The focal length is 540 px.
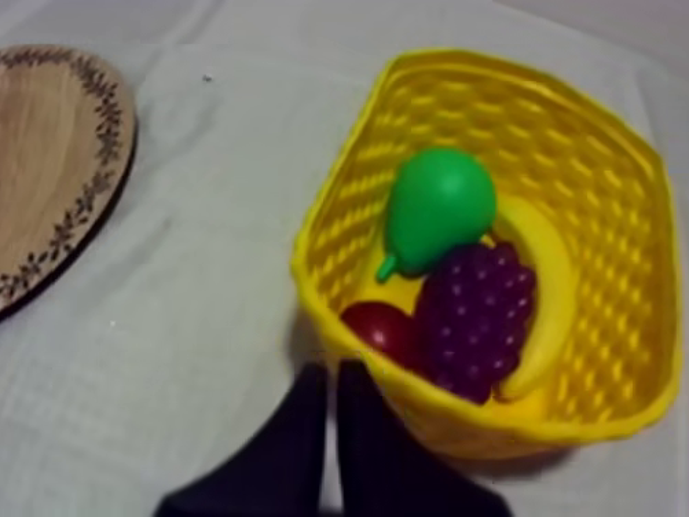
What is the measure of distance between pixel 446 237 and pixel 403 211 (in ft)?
0.094

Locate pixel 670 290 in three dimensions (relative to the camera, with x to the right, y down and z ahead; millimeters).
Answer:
(163, 16, 231)

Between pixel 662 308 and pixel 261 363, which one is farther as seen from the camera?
pixel 261 363

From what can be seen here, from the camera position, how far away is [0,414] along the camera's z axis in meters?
0.247

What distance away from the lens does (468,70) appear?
0.986ft

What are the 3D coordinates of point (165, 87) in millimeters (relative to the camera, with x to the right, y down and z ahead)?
(-145, -139, 401)

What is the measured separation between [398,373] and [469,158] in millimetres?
160

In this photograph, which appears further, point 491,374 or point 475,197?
point 475,197

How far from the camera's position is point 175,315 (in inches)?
11.62

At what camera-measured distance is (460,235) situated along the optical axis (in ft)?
0.966

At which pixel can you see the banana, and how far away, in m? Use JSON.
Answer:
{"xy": [554, 296], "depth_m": 0.303}

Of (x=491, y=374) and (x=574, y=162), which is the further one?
(x=574, y=162)

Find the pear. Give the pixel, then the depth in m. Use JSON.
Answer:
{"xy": [439, 204], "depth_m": 0.290}

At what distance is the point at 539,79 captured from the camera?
295mm

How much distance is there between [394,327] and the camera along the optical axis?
0.269 metres

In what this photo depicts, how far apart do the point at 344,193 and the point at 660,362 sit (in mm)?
170

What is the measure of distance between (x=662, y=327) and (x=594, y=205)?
0.377 ft

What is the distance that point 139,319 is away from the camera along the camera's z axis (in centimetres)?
29.1

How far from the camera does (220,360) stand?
0.932ft
